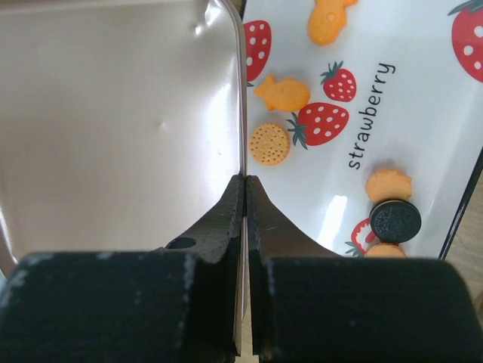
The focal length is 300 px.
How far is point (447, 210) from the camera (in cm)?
26.8
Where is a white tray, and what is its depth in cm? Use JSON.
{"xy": [425, 132], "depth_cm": 28.1}
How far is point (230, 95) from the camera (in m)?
0.14
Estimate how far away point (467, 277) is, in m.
0.27
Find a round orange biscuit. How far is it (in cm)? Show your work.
Location: (269, 144)
Edges: (269, 122), (269, 165)
Apparent size = 165 − 122 = 43 px
Actual size ≈ 4.8 cm
Distance = focal length × actual size / apparent size = 300 × 4.8 / 43 = 33.5 cm
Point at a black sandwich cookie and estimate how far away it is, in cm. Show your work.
Location: (395, 219)
Edges: (395, 200), (395, 243)
Apparent size = 243 − 200 = 43 px
Actual size ≈ 4.1 cm
Distance = focal length × actual size / apparent size = 300 × 4.1 / 43 = 28.6 cm
